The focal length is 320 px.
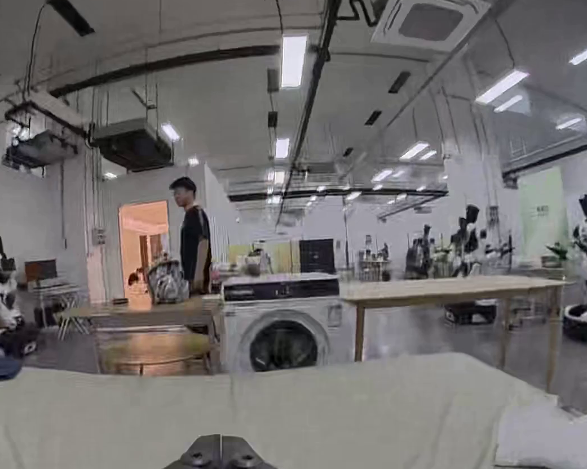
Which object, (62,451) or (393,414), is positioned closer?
(62,451)

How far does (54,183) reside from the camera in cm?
544.3

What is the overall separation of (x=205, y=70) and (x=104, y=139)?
9.837 feet

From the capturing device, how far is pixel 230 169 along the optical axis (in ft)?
28.865

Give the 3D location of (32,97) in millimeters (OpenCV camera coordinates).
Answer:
(-3336, -2114, 3174)

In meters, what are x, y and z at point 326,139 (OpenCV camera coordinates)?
(1.002, -2.695, 8.993)

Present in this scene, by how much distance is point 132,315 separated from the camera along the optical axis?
1.533 metres

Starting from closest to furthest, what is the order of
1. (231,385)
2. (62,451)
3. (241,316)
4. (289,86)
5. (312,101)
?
1. (62,451)
2. (231,385)
3. (241,316)
4. (289,86)
5. (312,101)

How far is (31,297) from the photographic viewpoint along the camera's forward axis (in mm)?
4231

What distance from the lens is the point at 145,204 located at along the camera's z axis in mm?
6362

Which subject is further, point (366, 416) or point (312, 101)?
point (312, 101)

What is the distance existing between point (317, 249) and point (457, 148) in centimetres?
419.1

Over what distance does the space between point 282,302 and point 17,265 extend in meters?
5.330

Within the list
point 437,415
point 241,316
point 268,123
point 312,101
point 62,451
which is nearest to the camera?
point 62,451

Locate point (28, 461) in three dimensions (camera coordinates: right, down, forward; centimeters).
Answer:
(-51.4, 44.2, 36.5)

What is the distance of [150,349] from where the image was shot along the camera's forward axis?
1801 millimetres

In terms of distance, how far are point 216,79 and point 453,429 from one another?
798.6 centimetres

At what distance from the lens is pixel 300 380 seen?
36.92 inches

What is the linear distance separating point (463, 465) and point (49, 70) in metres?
7.772

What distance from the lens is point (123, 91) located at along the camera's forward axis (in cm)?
651.8

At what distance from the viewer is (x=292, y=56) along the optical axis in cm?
378.5

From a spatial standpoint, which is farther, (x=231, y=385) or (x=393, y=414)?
(x=231, y=385)

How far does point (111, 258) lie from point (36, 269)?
1.839 meters
